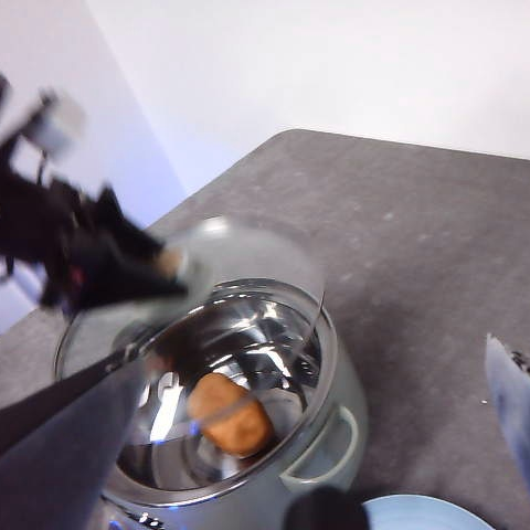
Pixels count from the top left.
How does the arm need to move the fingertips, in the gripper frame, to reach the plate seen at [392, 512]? right: 6.3 centimeters, down: 28.1 centimeters, forward: 20.6 centimeters
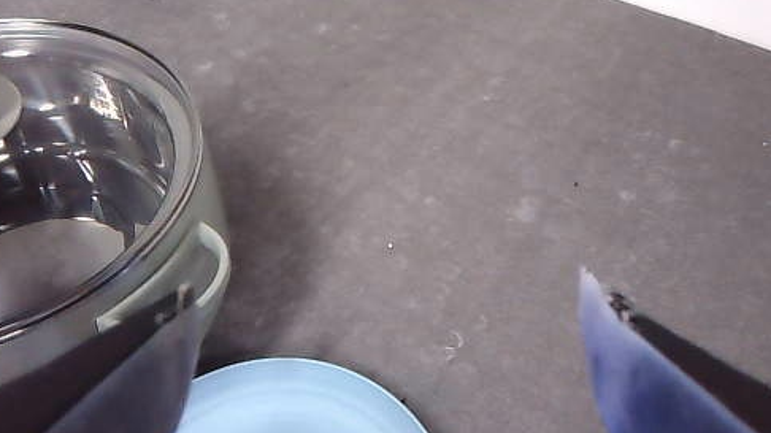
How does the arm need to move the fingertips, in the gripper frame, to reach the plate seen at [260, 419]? left: 7.9 centimeters, down: 22.2 centimeters, forward: 22.8 centimeters
